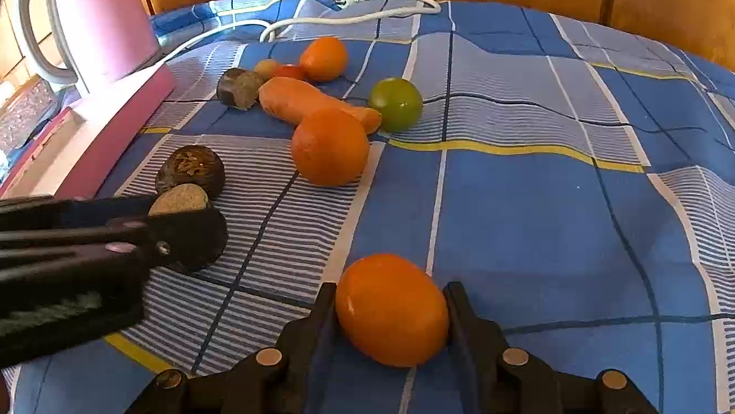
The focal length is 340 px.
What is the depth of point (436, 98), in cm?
22.6
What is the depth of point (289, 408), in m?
0.062
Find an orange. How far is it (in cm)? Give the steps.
Pixel: (390, 305)
Edge pixels: (355, 346), (427, 275)
Apparent span = sqrt((427 - 355)^2 + (346 - 275)^2) = 101 px
Real span ≈ 3.2 cm
Distance = focal length * real span / apparent span = 340 * 3.2 / 101 = 10.8 cm
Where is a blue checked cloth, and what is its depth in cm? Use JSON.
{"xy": [618, 200], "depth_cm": 15.2}
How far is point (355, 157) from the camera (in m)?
0.161
